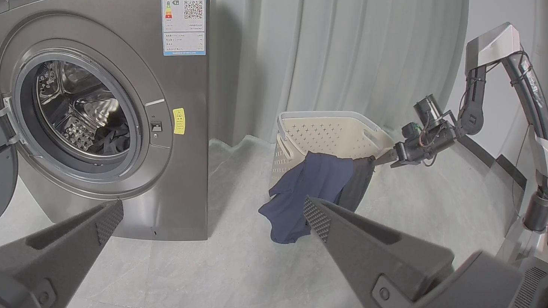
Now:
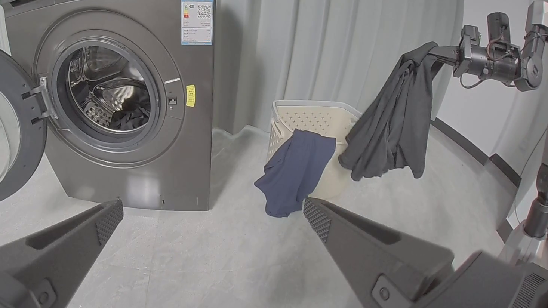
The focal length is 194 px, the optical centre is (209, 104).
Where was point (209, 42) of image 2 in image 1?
[200, 50]
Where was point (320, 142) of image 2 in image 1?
[336, 166]
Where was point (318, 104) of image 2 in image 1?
[328, 114]
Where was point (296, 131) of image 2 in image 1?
[309, 154]
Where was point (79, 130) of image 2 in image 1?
[53, 157]
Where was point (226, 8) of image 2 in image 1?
[223, 6]
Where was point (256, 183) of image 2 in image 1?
[261, 210]
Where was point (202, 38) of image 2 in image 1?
[191, 46]
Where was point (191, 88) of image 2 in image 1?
[179, 112]
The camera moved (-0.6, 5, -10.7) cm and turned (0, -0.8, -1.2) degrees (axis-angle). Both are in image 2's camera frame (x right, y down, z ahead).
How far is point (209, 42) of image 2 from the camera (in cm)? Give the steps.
Match in image 1: (200, 50)
Lens distortion: small
With the camera's turn undone = (200, 50) rotated by (0, 0.8, 1.2) degrees = (204, 50)
Disparity in y = 50 − 42 = 8 px, too small to triangulate
Depth ≈ 40.8 cm
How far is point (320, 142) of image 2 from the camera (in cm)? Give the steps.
Match in image 1: (336, 166)
Lens distortion: too large to triangulate
Depth ≈ 53.7 cm
